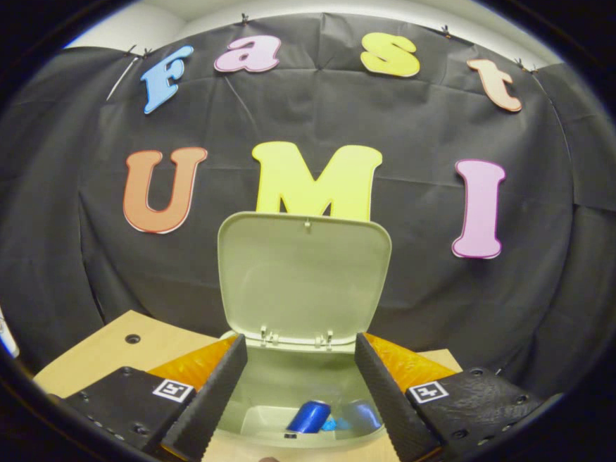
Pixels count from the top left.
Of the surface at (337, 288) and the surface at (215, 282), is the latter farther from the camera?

yes

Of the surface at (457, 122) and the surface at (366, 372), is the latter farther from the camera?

no

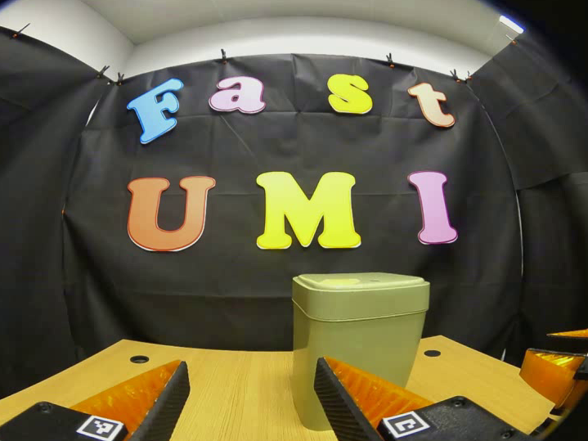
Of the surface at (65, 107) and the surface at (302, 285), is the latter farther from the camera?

no

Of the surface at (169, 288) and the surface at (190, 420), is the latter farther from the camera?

no

